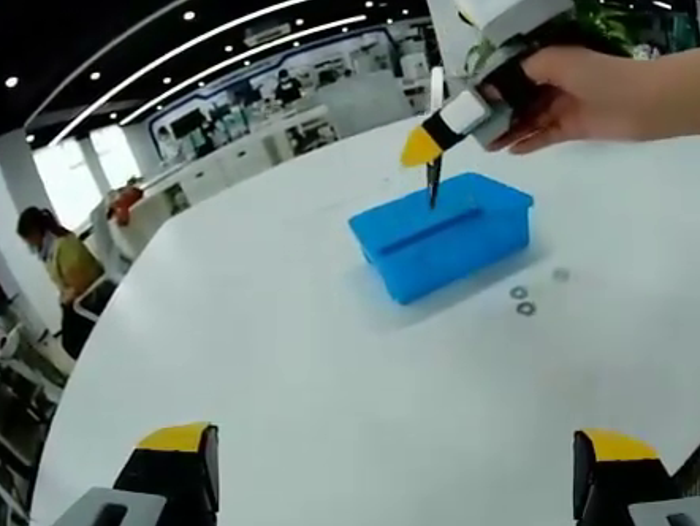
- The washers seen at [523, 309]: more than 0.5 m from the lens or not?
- no
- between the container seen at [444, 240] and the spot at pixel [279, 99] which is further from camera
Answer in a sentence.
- The spot at pixel [279, 99] is further away.
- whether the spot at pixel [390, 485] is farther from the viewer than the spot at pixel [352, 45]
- no
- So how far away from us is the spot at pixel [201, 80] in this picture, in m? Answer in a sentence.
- That's 4.880 m.
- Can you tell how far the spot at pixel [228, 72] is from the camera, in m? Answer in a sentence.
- It's roughly 4.882 m from the lens.
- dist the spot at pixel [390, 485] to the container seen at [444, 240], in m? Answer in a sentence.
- They're about 0.199 m apart.
